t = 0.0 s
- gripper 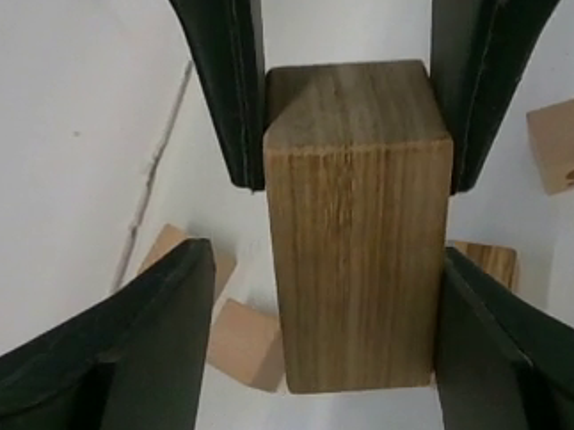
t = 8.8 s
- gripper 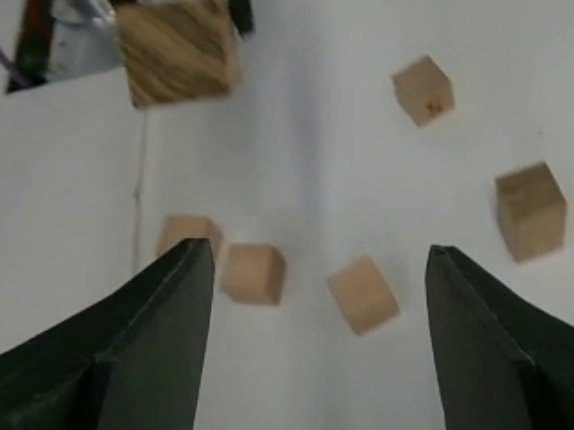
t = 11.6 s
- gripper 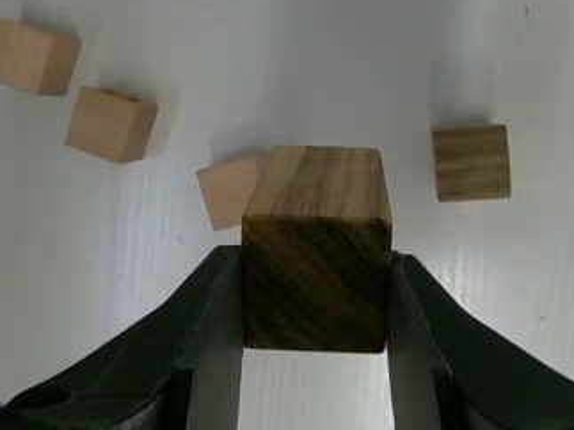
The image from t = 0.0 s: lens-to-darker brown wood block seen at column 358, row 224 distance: 11.9 centimeters
